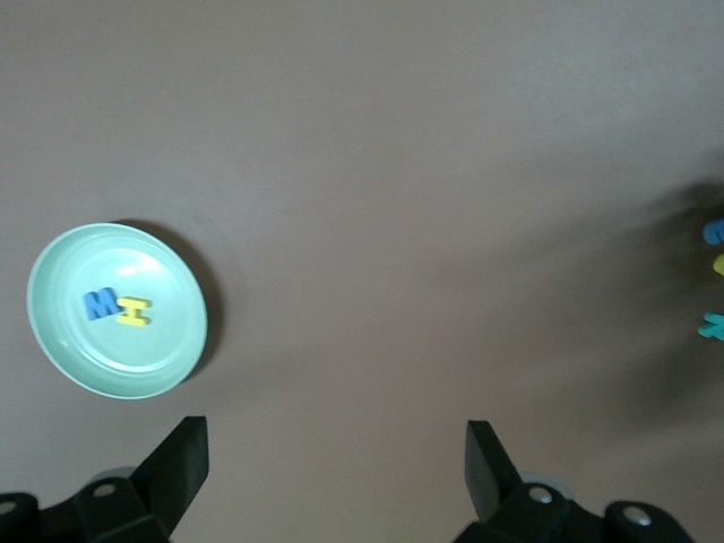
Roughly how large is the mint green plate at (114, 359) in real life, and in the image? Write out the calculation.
Physical size: about 20.0 cm
Edge pixels: (33, 269), (200, 352)
Apparent size = sqrt((200 - 33)^2 + (352 - 269)^2) = 186 px
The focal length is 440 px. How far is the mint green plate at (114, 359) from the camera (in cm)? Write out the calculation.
Depth = focal length * physical size / apparent size = 440 * 20.0 / 186 = 47.3 cm
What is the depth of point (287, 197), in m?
0.459
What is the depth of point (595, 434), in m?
0.495
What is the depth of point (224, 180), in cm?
45.9
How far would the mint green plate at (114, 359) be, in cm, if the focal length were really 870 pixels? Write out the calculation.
Depth = focal length * physical size / apparent size = 870 * 20.0 / 186 = 93.5 cm
